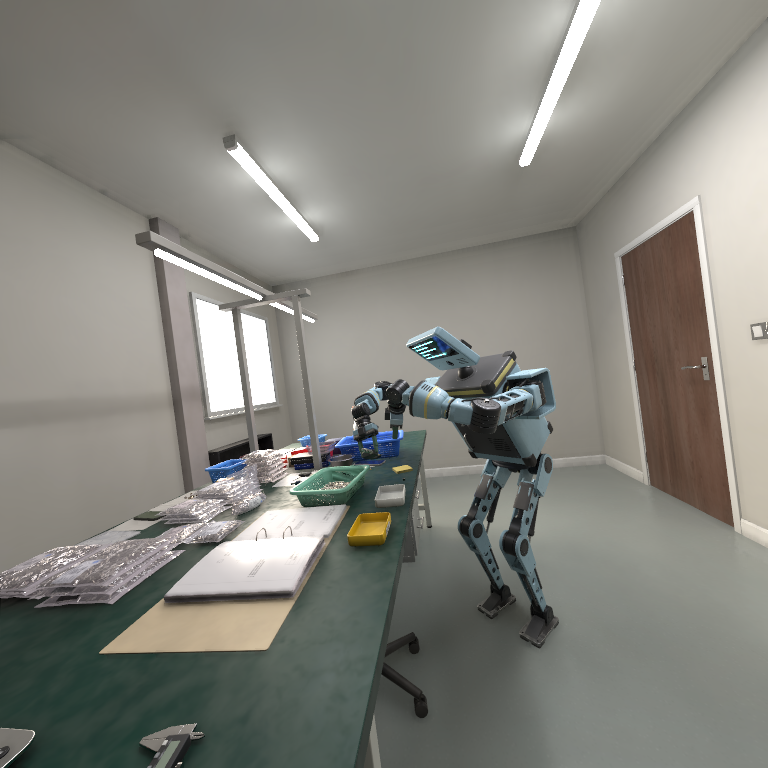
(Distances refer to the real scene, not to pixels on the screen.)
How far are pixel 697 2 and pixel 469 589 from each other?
2.892 metres

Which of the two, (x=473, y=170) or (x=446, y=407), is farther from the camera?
(x=473, y=170)

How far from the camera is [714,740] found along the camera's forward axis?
929 millimetres

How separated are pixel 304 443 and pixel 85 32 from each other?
90.20 inches

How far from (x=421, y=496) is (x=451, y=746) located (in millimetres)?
2159

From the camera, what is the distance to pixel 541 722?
103.5 centimetres

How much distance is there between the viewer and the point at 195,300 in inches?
103.05

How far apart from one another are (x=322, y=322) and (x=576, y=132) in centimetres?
288.7

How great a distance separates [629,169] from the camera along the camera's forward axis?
2.449m

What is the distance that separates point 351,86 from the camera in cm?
149.0

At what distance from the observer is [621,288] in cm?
272.4

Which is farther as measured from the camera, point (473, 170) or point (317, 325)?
point (317, 325)

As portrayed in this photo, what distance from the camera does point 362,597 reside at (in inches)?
24.66

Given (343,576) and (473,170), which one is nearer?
(343,576)

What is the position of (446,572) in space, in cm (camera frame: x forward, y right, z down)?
(188.7, 37.7, 113.6)

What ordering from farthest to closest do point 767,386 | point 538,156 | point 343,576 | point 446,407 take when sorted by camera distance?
point 538,156 > point 767,386 > point 446,407 > point 343,576

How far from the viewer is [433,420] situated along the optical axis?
3706mm

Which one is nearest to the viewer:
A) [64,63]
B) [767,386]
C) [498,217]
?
[64,63]

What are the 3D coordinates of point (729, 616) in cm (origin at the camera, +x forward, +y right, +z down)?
(133.6, 147.5, 99.2)

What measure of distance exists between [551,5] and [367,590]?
2164 millimetres

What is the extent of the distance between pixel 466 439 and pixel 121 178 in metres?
2.500

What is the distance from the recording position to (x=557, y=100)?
1.726 m

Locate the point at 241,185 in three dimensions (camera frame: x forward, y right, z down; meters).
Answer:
(2.071, -0.943, -1.313)
